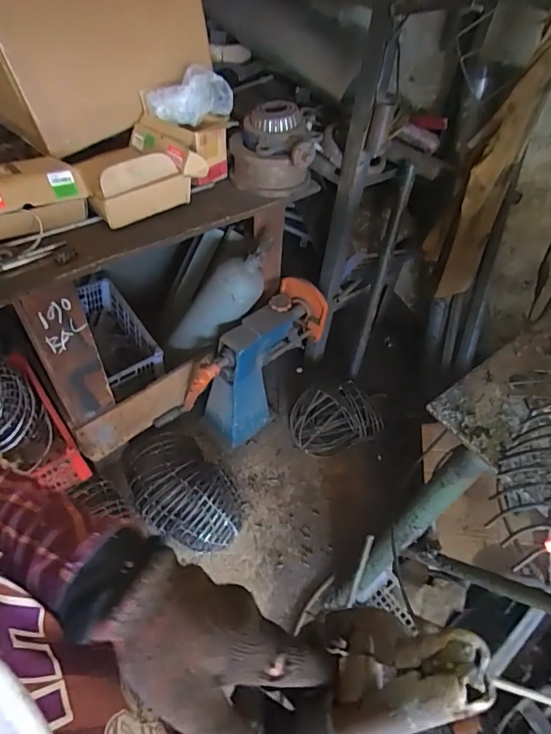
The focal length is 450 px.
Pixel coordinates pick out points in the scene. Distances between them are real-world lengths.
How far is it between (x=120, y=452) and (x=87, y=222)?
0.72m

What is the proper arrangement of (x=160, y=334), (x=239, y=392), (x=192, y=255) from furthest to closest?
(x=160, y=334) → (x=192, y=255) → (x=239, y=392)

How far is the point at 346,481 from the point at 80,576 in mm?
1284

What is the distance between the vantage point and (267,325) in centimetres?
135.2

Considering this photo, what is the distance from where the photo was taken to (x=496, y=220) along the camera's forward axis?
1.27 meters

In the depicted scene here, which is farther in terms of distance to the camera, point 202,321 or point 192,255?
point 192,255

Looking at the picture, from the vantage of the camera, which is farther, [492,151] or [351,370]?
[351,370]

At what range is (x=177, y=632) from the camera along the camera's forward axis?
27.8 centimetres

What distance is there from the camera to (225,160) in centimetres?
122.0

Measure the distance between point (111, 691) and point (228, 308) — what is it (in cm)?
111.1

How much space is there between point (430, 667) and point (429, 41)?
66.99 inches

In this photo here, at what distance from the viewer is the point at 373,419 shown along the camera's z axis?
1594 mm

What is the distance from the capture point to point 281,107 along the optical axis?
3.818 ft

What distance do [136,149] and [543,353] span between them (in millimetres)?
1067

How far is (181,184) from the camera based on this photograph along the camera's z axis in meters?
1.07

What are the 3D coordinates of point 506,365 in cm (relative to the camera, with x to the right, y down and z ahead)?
(33.4, -0.4, 67.1)

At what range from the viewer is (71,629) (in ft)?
0.97

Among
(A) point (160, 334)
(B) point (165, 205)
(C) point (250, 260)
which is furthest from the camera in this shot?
(A) point (160, 334)

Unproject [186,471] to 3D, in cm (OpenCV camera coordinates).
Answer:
(-26.3, 30.3, 132.0)

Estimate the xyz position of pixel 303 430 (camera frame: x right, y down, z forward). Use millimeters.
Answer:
(93, 215, 1564)

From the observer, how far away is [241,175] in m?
1.20

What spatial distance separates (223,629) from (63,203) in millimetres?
969
